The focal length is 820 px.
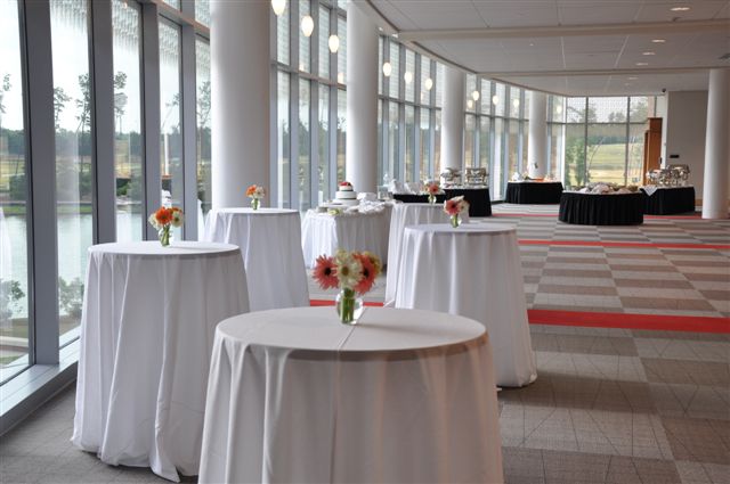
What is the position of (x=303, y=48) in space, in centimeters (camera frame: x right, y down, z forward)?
(-103, -327, 1386)

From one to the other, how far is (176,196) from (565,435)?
240 inches

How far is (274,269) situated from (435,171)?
17.4m

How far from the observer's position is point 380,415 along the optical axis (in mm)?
2316

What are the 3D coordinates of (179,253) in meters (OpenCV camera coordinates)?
(-0.84, 0.05, 3.74)

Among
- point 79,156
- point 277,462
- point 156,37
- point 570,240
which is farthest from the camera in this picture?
point 570,240

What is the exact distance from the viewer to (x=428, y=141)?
23141mm

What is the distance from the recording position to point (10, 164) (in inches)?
187

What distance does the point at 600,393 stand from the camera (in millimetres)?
4809

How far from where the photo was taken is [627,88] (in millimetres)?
24484

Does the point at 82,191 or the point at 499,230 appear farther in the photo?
the point at 82,191

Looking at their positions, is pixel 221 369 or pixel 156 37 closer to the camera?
pixel 221 369

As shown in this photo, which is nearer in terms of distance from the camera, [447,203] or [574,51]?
[447,203]

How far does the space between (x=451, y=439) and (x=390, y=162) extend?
1800 centimetres

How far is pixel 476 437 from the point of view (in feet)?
8.20

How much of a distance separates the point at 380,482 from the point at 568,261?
934 cm

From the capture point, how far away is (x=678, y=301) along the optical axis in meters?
8.07

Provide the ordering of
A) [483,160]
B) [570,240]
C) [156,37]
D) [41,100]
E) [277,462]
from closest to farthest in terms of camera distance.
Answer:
[277,462], [41,100], [156,37], [570,240], [483,160]

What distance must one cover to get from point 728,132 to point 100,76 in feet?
54.4

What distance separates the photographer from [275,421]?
2322 millimetres

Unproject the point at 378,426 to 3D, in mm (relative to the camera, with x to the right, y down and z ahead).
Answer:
(37, 520, 2314)

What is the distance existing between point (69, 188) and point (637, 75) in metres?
17.7

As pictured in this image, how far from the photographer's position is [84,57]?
6359 mm
